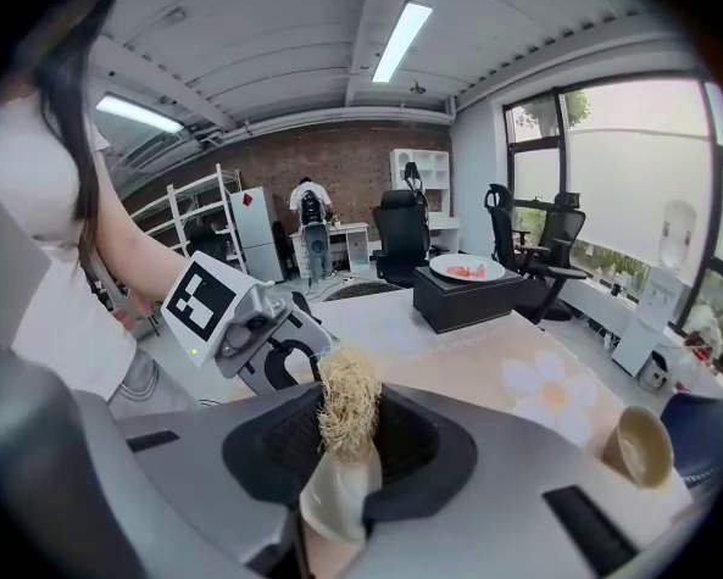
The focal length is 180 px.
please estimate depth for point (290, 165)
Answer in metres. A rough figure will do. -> About 2.55 metres.
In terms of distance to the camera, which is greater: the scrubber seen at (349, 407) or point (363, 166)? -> Point (363, 166).
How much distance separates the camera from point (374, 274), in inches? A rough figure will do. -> About 107 inches.
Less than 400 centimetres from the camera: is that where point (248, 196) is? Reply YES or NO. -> YES.
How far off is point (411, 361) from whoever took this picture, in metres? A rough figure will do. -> About 0.29 metres.
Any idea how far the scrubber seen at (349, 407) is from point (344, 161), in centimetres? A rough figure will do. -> About 337 centimetres.
